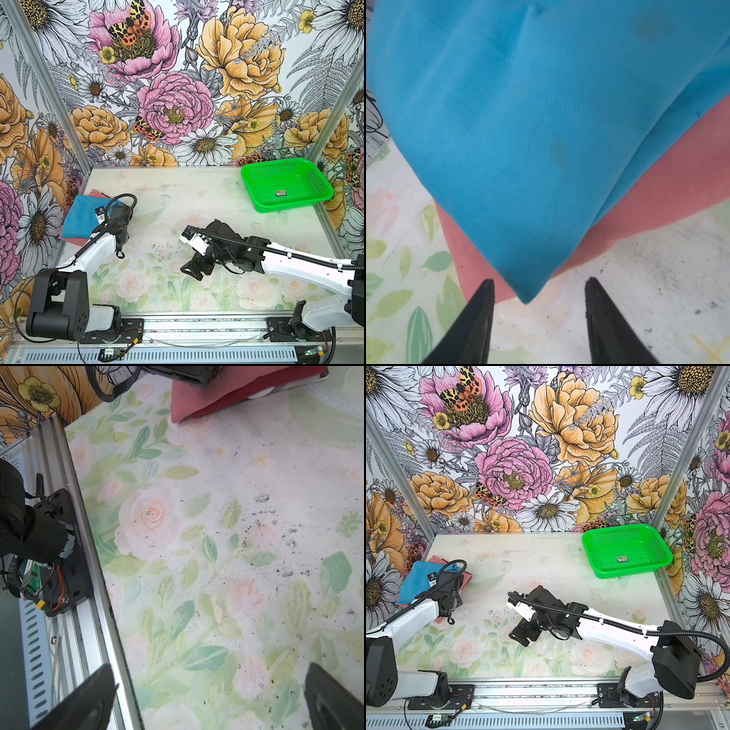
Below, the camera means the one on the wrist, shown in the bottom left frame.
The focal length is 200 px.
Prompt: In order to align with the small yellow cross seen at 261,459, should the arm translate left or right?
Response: right

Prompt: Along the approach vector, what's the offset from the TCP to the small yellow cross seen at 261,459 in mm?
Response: approx. 257 mm

